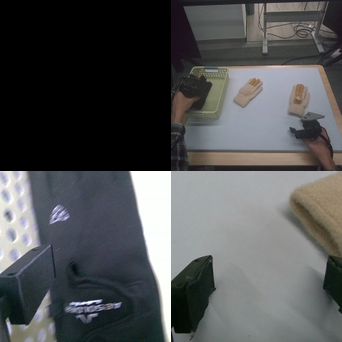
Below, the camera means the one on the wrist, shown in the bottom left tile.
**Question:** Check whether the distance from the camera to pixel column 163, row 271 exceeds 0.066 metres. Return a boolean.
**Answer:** true

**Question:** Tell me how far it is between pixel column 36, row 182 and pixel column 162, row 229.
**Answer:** roughly 0.126 metres

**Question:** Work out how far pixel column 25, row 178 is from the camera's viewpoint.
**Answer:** roughly 0.151 metres

